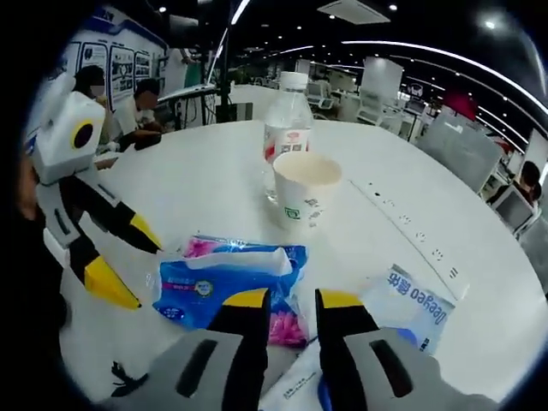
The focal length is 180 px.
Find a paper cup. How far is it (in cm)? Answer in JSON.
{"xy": [306, 177], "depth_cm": 18.7}
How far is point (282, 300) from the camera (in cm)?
13.6
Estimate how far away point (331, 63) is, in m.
4.021
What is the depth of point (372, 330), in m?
0.061
